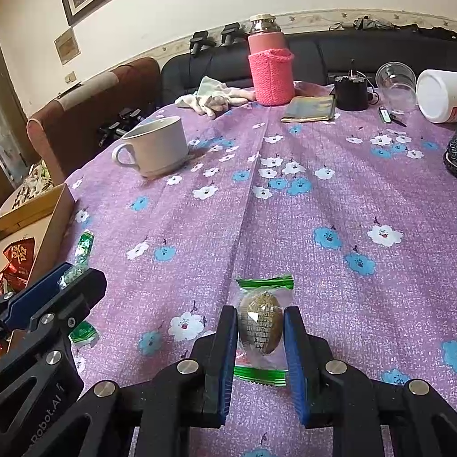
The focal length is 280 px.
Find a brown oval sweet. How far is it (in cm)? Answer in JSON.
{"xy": [260, 312], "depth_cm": 11.3}
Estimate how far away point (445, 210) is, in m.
0.21
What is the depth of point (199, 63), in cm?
130.9
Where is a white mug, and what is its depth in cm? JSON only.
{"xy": [155, 144], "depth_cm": 31.8}
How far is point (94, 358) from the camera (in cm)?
17.3
